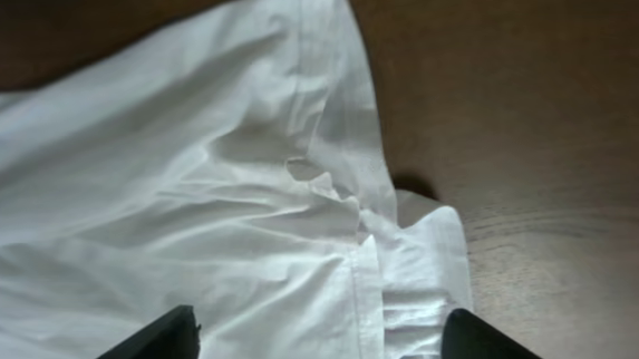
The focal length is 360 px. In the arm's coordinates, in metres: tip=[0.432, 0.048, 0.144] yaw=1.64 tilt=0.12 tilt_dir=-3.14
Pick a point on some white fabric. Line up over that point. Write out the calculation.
White fabric: at (178, 181)
Spot straight below the gripper: (319, 174)
Gap right in the picture ≈ -0.097 m
Gap up in the picture ≈ -0.004 m
Picture right, in the arm's axes = (cos(yaw), sin(yaw)) = (cos(1.64), sin(1.64)) = (-0.069, 0.998)
Picture up, in the arm's axes = (-sin(yaw), cos(yaw)) = (-0.998, -0.069)
Move = gap right * picture right + gap up * picture up = -0.097 * (-0.069, 0.998) + (-0.004) * (-0.998, -0.069) = (0.011, -0.097) m
Goal = tip + move = (0.432, 0.048) + (0.011, -0.097) = (0.443, -0.049) m
Distance to move = sqrt(0.011^2 + (-0.097)^2) = 0.098 m
Lined up before moving (within 0.02 m)? 0.098 >= 0.02, so no
